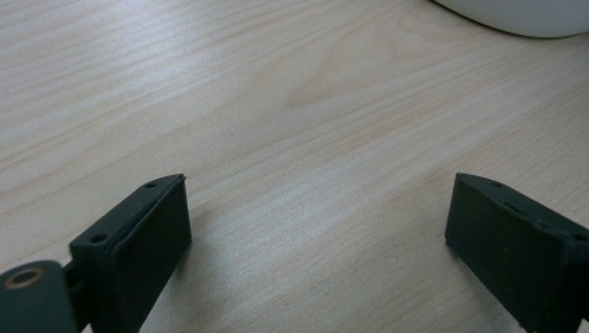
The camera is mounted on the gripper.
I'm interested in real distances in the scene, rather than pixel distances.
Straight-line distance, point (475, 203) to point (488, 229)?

0.007 meters

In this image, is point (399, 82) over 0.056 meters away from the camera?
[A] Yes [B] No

A

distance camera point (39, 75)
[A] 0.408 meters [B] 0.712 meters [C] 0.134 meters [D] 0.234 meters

C

